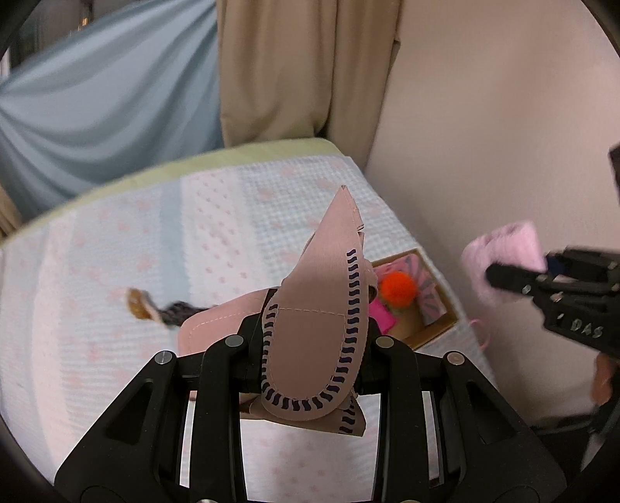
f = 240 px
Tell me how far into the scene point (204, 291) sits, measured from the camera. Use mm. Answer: 461 millimetres
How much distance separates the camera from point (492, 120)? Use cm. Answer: 40.5 centimetres
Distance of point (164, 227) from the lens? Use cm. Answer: 55.1 centimetres
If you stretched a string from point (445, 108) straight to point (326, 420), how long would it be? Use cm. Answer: 75.7 centimetres
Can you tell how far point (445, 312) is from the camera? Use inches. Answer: 14.7 inches
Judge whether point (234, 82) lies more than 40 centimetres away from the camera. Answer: Yes
